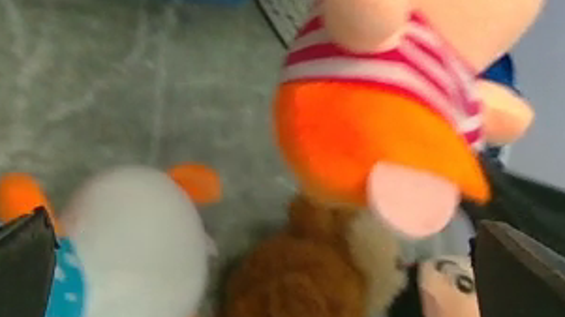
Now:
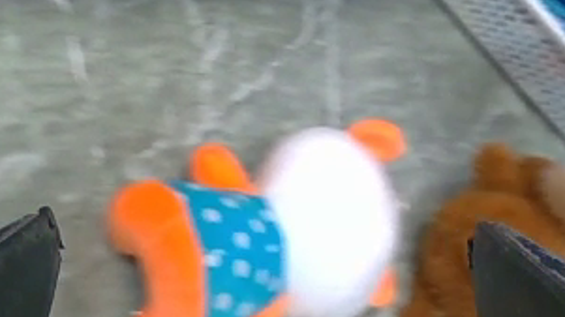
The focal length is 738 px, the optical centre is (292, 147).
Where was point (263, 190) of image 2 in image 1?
[68, 229]
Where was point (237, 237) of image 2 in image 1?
hidden
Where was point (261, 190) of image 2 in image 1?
[66, 229]
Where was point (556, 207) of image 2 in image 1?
[361, 259]
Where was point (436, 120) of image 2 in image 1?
[258, 154]
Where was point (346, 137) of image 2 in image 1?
[161, 177]
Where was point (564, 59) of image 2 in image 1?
hidden
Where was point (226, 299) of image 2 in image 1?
out of view
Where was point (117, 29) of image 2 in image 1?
out of view
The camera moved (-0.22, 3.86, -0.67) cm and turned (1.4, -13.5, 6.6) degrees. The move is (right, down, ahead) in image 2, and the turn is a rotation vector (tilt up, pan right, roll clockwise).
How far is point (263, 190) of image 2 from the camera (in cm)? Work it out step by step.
Match in image 1: (68, 229)
Lens distortion: small
With the camera's turn undone = (68, 229) rotated by (-1.4, 13.5, -6.6) degrees = (259, 258)
Shift in y = 258 - 190 = 68 px
Pixels from centre = 258 - 147 = 111 px
Depth = (focal length * move down - pixels from centre * move ahead) / shift = (738 * 3.86 - 111 * (-0.67)) / 68 = (2848.68 - (-74.37)) / 68 = 2923.05 / 68 = 43.0 cm
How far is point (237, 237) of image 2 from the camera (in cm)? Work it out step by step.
Match in image 1: hidden, so can't triangulate
Depth: about 37.1 cm
